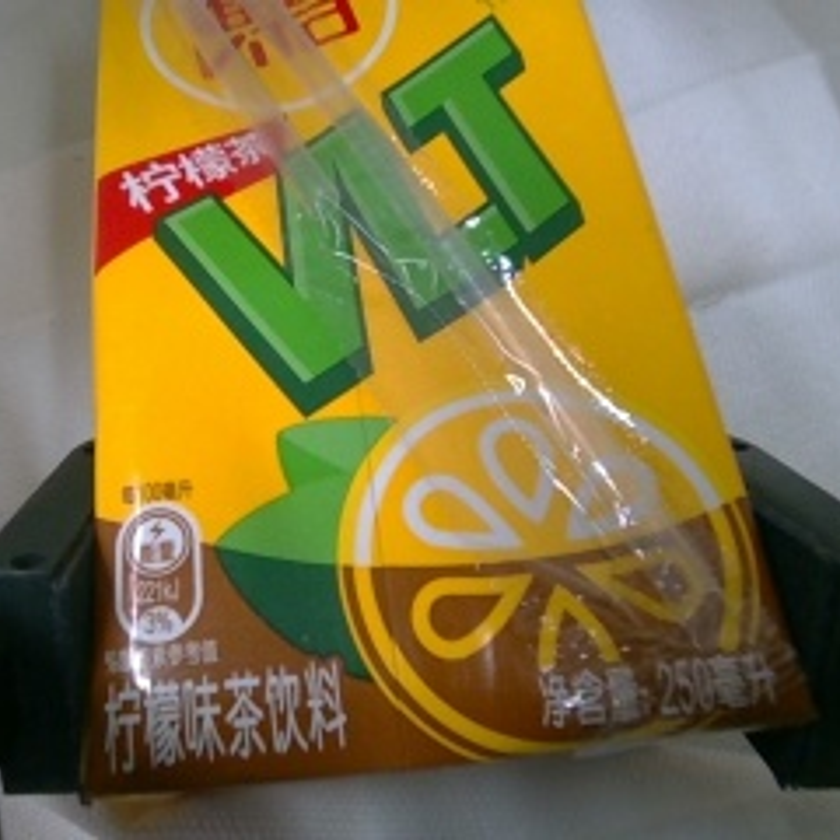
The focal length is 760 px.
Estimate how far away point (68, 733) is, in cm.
6.1
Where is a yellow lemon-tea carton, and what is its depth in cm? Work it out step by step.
Location: (386, 316)
Opposite edges: (96, 399), (712, 399)
Span in the image = 712 - 96 = 616 px
True span ≈ 5.6 cm
Distance from the camera = focal length * true span / span in the image = 760 * 5.6 / 616 = 6.9 cm
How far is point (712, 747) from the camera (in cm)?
9.3
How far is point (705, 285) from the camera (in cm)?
13.5
